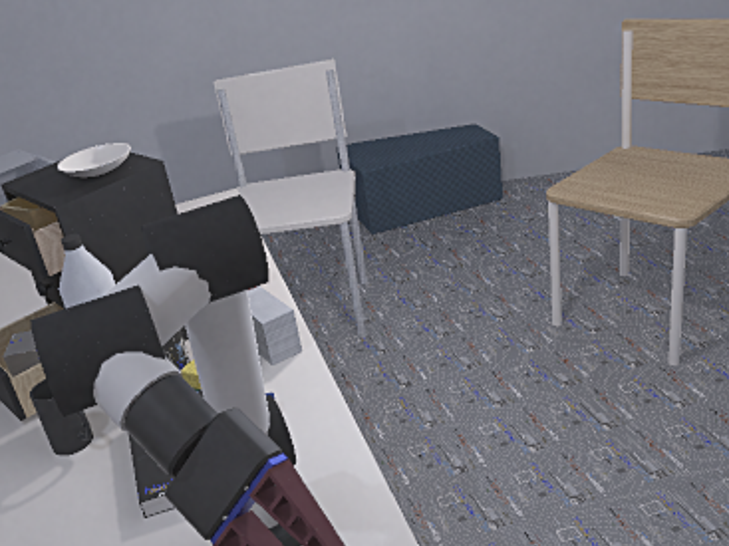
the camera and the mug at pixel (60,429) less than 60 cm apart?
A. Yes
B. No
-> B. No
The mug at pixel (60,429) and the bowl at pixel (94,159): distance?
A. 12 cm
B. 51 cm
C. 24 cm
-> B. 51 cm
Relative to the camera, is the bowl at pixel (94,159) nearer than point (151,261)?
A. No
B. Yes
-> A. No
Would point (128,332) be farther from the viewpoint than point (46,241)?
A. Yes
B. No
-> B. No
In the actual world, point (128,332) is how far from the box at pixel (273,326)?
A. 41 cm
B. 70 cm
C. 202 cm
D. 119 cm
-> B. 70 cm
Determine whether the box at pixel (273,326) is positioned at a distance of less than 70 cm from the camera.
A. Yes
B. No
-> B. No
